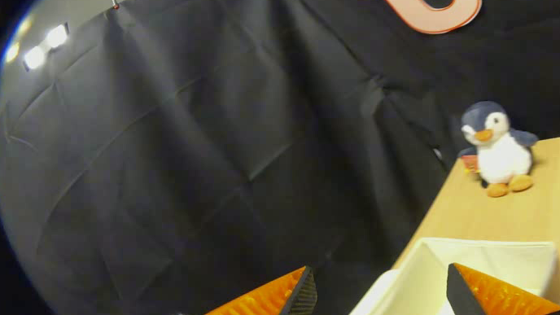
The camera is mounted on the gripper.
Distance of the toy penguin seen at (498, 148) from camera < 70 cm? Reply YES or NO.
YES

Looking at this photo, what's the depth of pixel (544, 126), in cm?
About 46.7 cm.

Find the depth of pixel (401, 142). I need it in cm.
93.7 cm or so.

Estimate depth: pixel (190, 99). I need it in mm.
Maybe 813 mm.

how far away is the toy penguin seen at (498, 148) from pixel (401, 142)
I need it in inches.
I get 20.5 in.

